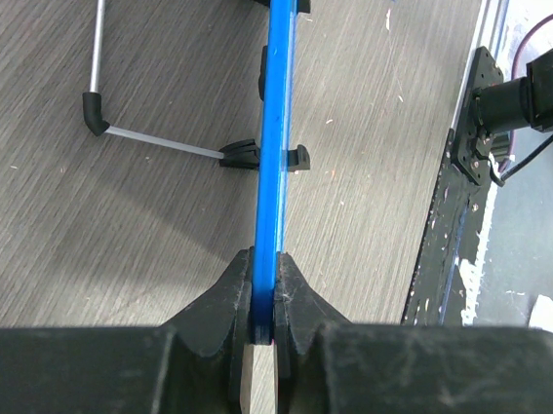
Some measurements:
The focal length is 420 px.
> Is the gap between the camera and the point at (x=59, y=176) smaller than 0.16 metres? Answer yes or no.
No
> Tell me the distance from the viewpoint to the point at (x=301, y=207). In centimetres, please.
Approx. 36.3 centimetres
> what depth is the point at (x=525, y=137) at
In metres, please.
Approx. 0.676 metres
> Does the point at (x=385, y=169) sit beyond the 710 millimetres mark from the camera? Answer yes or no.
No
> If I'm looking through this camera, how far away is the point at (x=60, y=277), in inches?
Approx. 9.4 inches
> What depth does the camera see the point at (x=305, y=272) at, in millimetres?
Approx. 350 millimetres
